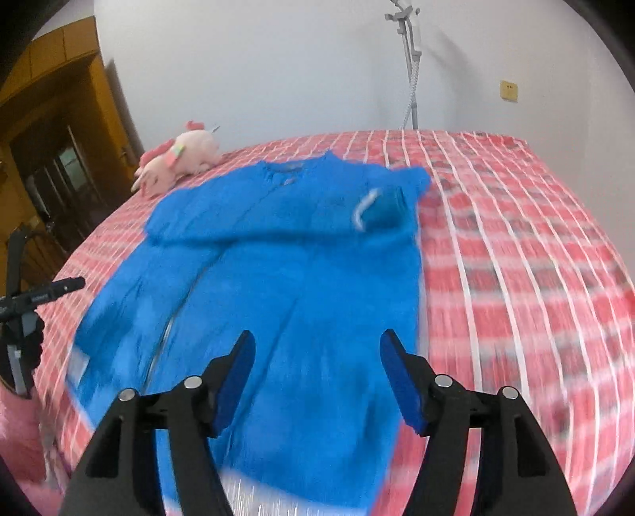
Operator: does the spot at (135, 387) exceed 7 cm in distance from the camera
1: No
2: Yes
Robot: 2: Yes
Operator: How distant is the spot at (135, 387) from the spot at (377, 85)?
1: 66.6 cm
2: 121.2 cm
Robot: 2: 121.2 cm
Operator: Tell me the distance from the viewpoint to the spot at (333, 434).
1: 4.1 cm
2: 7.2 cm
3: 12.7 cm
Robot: 3: 12.7 cm
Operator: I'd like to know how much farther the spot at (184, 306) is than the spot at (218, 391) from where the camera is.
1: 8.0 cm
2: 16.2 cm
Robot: 2: 16.2 cm
